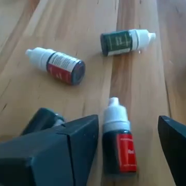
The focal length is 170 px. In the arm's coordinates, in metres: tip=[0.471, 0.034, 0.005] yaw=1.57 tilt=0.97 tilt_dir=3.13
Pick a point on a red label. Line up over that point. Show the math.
Red label: at (57, 64)
Where the gripper would land: (130, 122)
Offset right in the image ≈ -0.053 m
Offset up in the image ≈ 0.039 m
Image right, in the arm's axes = (cos(yaw), sin(yaw)) = (cos(1.57), sin(1.57)) = (0.001, 1.000)
Image up, in the arm's axes = (-sin(yaw), cos(yaw)) = (-1.000, 0.001)
Move = offset right · image right + offset up · image up = -0.053 · (0.001, 1.000) + 0.039 · (-1.000, 0.001) = (-0.039, -0.053) m
Goal = tip + move = (0.471, 0.034) + (-0.039, -0.053) = (0.432, -0.019) m
Distance to move = √((-0.039)² + (-0.053)²) = 0.066 m
Lined up before the move (within 0.02 m)? 0.066 ≥ 0.02, so no
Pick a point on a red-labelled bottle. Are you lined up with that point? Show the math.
Red-labelled bottle: at (118, 140)
Where the gripper would land: (130, 122)
Offset right in the image ≈ -0.009 m
Offset up in the image ≈ -0.014 m
Image right, in the arm's axes = (cos(yaw), sin(yaw)) = (cos(1.57), sin(1.57)) = (0.001, 1.000)
Image up, in the arm's axes = (-sin(yaw), cos(yaw)) = (-1.000, 0.001)
Move = offset right · image right + offset up · image up = -0.009 · (0.001, 1.000) + (-0.014) · (-1.000, 0.001) = (0.014, -0.009) m
Goal = tip + move = (0.471, 0.034) + (0.014, -0.009) = (0.485, 0.025) m
Distance to move = √(0.014² + (-0.009)²) = 0.017 m
Lined up (within 0.02 m)? 0.017 < 0.02, so yes
